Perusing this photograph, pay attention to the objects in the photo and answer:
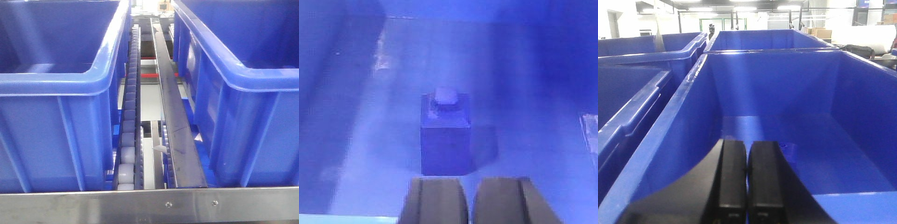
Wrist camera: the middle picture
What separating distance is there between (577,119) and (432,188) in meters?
0.435

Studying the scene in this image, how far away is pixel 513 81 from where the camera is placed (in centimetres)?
55.7

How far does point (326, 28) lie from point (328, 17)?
18 millimetres

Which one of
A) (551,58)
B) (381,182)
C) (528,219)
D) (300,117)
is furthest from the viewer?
(551,58)

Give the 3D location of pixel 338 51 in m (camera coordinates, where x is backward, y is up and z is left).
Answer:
(-0.591, 0.078, 0.140)

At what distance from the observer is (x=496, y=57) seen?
0.591m

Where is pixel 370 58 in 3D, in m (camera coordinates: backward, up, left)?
(-0.583, 0.068, 0.098)

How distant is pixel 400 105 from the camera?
52.4cm

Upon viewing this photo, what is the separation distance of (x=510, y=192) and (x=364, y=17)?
58.3 centimetres

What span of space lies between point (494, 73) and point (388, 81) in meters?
0.130

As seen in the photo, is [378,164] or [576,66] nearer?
[378,164]

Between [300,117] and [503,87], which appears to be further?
[503,87]

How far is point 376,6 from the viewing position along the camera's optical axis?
2.112ft

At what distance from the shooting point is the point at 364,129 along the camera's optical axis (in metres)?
0.495

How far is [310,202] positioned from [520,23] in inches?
14.92

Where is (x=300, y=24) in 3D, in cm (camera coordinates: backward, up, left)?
(-49.0, 9.3, 15.6)

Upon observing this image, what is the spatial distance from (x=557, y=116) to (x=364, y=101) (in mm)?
219

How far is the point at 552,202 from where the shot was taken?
0.431 m

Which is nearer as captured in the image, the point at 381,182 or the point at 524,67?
the point at 381,182

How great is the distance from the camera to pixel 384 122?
1.652 ft

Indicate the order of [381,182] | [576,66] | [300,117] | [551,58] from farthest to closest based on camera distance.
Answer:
[551,58], [576,66], [300,117], [381,182]

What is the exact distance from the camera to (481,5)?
2.082 ft

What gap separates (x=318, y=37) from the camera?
21.46 inches
